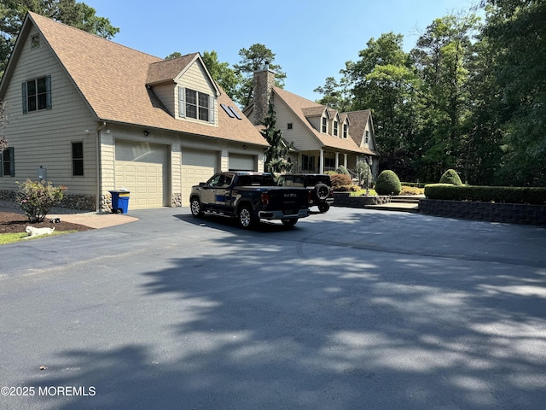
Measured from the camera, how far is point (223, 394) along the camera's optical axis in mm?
2793

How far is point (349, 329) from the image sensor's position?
403 cm

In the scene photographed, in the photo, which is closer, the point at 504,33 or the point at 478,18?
the point at 504,33

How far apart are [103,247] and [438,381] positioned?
7.82 meters

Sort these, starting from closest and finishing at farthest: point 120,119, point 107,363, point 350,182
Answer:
1. point 107,363
2. point 120,119
3. point 350,182

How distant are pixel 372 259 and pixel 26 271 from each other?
6.75 m

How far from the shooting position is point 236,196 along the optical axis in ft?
38.0

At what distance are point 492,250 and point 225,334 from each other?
7.80m

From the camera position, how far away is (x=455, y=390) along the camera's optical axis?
2871 mm

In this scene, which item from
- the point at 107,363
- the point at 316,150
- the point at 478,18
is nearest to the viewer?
the point at 107,363

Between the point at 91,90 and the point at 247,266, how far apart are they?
12324 millimetres

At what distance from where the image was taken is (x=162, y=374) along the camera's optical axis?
306cm

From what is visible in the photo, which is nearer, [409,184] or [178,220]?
[178,220]

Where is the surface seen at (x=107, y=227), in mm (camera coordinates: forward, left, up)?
(11453, 5317, -724)

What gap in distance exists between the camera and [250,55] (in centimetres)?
5097

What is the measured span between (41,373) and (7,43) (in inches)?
1478

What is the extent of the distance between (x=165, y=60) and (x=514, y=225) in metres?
19.3

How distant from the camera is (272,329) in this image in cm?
402

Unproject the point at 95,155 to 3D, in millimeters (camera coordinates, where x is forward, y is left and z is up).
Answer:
(14578, 7220, 2036)

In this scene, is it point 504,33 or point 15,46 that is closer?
point 504,33

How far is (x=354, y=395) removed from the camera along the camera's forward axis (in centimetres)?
279

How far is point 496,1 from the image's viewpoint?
13.8m

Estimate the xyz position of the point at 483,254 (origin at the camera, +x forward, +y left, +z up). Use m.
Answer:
(8.47, -4.98, -1.16)
